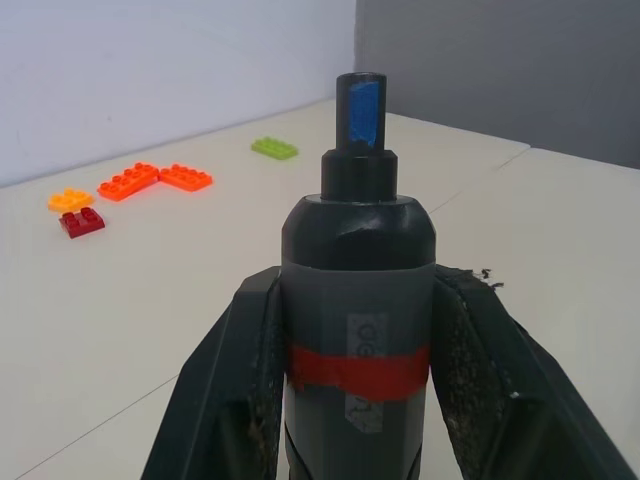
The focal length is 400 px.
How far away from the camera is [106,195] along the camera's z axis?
0.426 meters

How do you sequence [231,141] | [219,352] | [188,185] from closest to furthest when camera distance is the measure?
[219,352] < [188,185] < [231,141]

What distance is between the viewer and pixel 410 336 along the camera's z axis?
0.253 ft

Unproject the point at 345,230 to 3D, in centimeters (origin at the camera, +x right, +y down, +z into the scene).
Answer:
(0.4, -0.2, 7.2)

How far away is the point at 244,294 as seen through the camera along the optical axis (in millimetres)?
79

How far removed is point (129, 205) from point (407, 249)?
0.406 metres

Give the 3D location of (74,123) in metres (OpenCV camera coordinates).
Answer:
(-0.305, -0.148, 0.484)

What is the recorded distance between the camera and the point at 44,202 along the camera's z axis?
0.423 m

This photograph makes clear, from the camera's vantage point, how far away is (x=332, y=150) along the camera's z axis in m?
0.079

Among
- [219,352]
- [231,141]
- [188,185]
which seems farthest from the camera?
[231,141]

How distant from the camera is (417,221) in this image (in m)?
0.077

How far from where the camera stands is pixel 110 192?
0.423m

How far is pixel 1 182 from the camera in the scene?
456mm

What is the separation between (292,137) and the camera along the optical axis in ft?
1.953

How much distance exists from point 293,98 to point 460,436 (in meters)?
0.722

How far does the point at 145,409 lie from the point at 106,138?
0.429 meters

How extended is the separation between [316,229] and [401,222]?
1.6 cm

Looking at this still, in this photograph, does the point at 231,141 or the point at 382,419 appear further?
the point at 231,141

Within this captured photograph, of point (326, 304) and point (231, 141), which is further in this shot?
point (231, 141)

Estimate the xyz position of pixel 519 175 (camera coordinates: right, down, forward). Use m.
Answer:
(0.234, -0.079, 0.463)

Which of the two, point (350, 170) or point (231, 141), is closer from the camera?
point (350, 170)

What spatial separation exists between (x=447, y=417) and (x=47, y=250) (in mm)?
376
